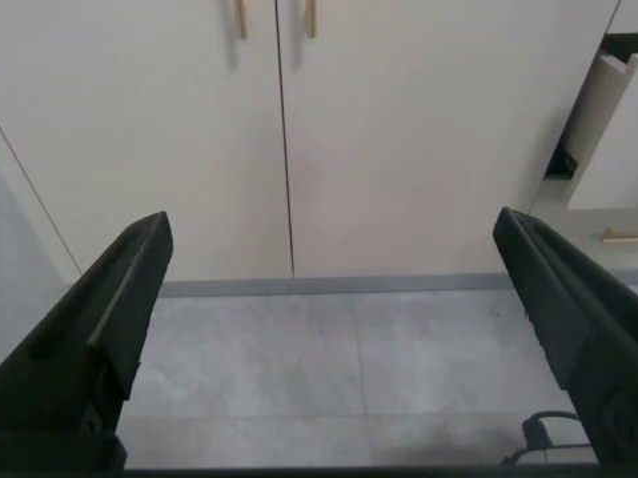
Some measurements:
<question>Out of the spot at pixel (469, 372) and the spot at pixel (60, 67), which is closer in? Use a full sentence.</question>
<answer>Weighing the spot at pixel (469, 372) against the spot at pixel (60, 67) for camera distance, the nearer is the spot at pixel (60, 67).</answer>
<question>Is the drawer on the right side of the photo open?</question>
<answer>Yes, the drawer on the right is open.</answer>
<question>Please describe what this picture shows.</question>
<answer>The picture shows pale cabinet doors with gold-coloured handles above a grey tiled floor, with an open drawer to the right, a dark cable at the lower right, and two dark gripper fingers in the foreground.</answer>
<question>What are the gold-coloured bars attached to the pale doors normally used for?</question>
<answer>They are handles that are normally used for pulling the doors open and pushing them closed.</answer>
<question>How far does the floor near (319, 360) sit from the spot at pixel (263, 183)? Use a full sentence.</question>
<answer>A straight line from the spot at pixel (263, 183) to the floor near (319, 360) would be 40 cm long.</answer>
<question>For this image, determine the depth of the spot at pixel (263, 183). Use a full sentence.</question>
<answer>Looking through the camera, the spot at pixel (263, 183) is about 72 cm away.</answer>
